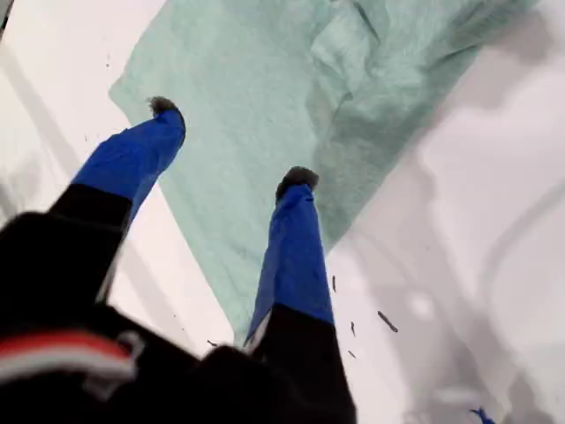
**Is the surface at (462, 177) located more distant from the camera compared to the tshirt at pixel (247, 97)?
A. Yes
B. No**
B. No

